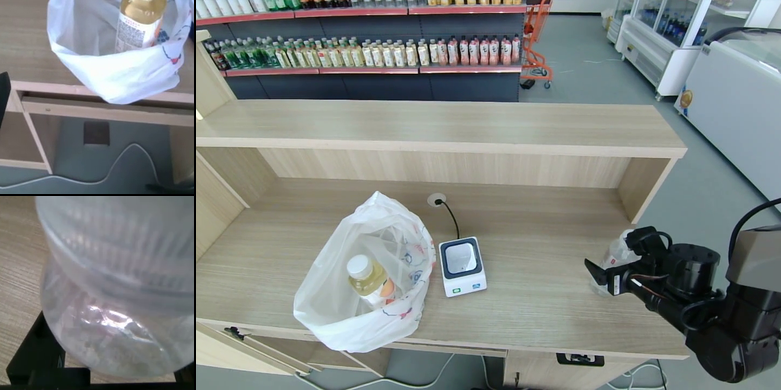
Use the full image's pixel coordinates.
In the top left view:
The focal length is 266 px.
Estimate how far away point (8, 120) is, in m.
1.020
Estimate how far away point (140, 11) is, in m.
0.348
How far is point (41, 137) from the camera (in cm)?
75.8
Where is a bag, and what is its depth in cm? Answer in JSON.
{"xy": [107, 73], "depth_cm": 35.3}
